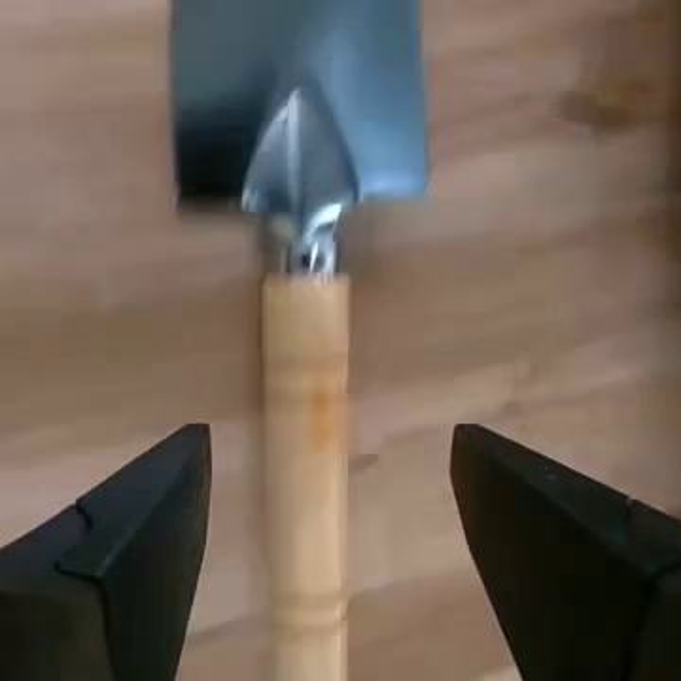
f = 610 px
Between the trowel and the blade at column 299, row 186, the one closer to the gripper's fingertips is the blade.
the on-screen vertical direction for getting the wooden handle to the trowel is up
